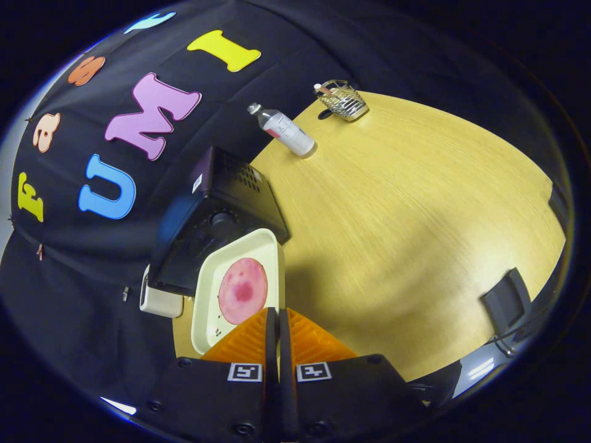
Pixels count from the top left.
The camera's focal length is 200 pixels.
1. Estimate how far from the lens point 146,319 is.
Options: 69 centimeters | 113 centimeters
69 centimeters
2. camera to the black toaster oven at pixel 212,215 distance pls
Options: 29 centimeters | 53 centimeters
29 centimeters
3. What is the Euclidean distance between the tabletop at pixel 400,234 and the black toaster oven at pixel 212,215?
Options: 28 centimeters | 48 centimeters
28 centimeters
